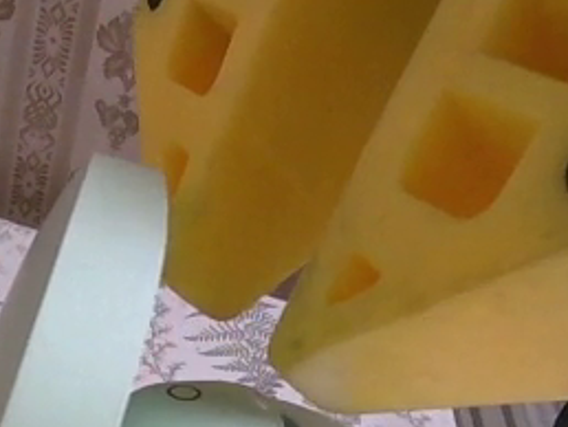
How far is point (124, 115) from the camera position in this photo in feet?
2.496

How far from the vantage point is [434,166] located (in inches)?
3.17

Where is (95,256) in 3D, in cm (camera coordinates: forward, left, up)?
(6.9, 1.5, -0.4)

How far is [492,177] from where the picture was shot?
81 millimetres

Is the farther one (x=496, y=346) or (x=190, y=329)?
(x=190, y=329)

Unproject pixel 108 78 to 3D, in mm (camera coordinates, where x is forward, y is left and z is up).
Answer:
(748, 151, 115)

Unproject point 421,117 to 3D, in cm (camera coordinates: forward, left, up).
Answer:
(7.9, -1.2, 0.8)

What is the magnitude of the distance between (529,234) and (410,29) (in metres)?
0.049

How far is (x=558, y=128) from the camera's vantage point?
69 millimetres

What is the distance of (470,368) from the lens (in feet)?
0.269

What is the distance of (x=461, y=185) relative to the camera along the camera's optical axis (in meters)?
0.082

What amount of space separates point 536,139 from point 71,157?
74.0 cm

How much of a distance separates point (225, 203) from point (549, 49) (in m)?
0.040

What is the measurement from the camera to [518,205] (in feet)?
0.229

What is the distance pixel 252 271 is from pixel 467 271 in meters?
0.041

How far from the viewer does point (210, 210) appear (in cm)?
10.1

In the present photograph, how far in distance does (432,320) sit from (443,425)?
60.1 centimetres

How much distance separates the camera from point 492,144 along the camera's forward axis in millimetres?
78

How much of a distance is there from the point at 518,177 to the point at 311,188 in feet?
0.138

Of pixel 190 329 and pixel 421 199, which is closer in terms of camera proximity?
pixel 421 199
